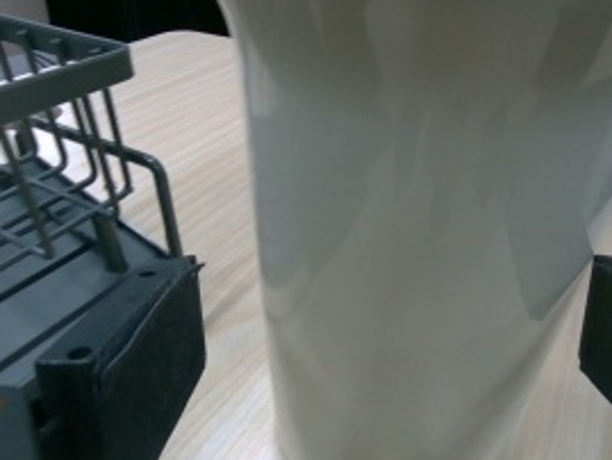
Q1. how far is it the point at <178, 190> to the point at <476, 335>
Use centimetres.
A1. ~23.5 centimetres

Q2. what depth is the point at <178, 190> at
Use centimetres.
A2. ~29.8 centimetres

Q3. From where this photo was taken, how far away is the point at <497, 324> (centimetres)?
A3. ~9.2 centimetres

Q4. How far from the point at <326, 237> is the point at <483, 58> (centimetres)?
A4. ~4.1 centimetres

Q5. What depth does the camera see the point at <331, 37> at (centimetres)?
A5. ~6.7 centimetres

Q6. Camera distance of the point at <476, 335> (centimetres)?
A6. ~9.3 centimetres

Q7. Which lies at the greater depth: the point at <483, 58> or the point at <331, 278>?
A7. the point at <331, 278>

